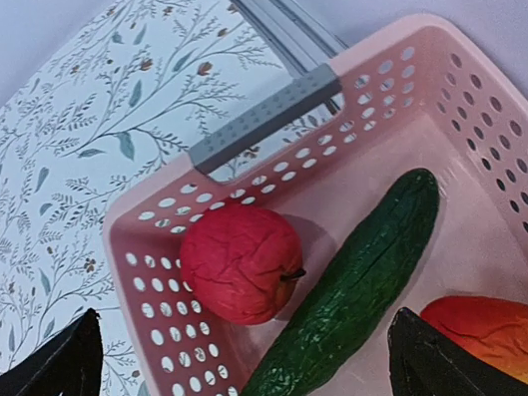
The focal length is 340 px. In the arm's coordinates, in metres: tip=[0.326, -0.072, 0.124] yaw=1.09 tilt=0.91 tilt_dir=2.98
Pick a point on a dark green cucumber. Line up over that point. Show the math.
Dark green cucumber: pixel (368, 272)
Spot straight below the gripper: (297, 319)
Error right in the picture ≈ 0.036 m
Error up in the picture ≈ 0.019 m
Picture right, in the arm's axes = (cos(yaw), sin(yaw)) = (cos(1.09), sin(1.09)) = (0.462, 0.887)
Picture up, in the arm's axes = (-sin(yaw), cos(yaw)) = (-0.887, 0.462)
Move = error right * picture right + error up * picture up = 0.036 * (0.462, 0.887) + 0.019 * (-0.887, 0.462) = (0.000, 0.041) m
Goal = tip + move = (0.326, -0.072) + (0.000, 0.041) = (0.326, -0.031) m
Distance to move = sqrt(0.000^2 + 0.041^2) = 0.041 m
Lined up to begin with (within 0.02 m)? 0.041 >= 0.02, so no
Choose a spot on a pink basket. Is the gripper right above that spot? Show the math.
Pink basket: pixel (432, 105)
Spot straight below the gripper: (297, 319)
Error right in the picture ≈ 0.091 m
Error up in the picture ≈ 0.115 m
Picture right, in the arm's axes = (cos(yaw), sin(yaw)) = (cos(1.09), sin(1.09)) = (0.462, 0.887)
Picture up, in the arm's axes = (-sin(yaw), cos(yaw)) = (-0.887, 0.462)
Move = error right * picture right + error up * picture up = 0.091 * (0.462, 0.887) + 0.115 * (-0.887, 0.462) = (-0.060, 0.134) m
Goal = tip + move = (0.326, -0.072) + (-0.060, 0.134) = (0.266, 0.062) m
Distance to move = sqrt((-0.060)^2 + 0.134^2) = 0.147 m
Lined up (within 0.02 m)? 0.147 >= 0.02, so no
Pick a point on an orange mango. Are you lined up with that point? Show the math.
Orange mango: pixel (512, 336)
Spot straight below the gripper: (297, 319)
Error right in the picture ≈ 0.105 m
Error up in the picture ≈ -0.024 m
Picture right, in the arm's axes = (cos(yaw), sin(yaw)) = (cos(1.09), sin(1.09)) = (0.462, 0.887)
Picture up, in the arm's axes = (-sin(yaw), cos(yaw)) = (-0.887, 0.462)
Move = error right * picture right + error up * picture up = 0.105 * (0.462, 0.887) + (-0.024) * (-0.887, 0.462) = (0.070, 0.082) m
Goal = tip + move = (0.326, -0.072) + (0.070, 0.082) = (0.396, 0.010) m
Distance to move = sqrt(0.070^2 + 0.082^2) = 0.108 m
Lined up (within 0.02 m)? 0.108 >= 0.02, so no
